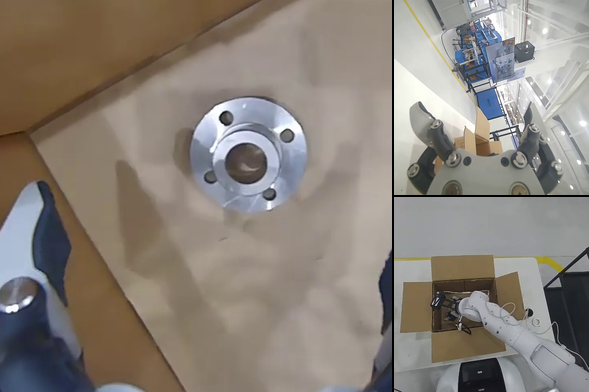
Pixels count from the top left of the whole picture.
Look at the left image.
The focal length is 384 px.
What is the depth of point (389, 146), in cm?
18.4
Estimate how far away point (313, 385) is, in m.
0.214
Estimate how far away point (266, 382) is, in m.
0.217
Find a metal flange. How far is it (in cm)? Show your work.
Position in the image: (248, 164)
Opposite edges: (190, 154), (307, 154)
Size in pixels = 307 - 190 = 117 px
Actual size ≈ 5.5 cm
Depth = focal length * actual size / size in pixels = 384 * 5.5 / 117 = 18.1 cm
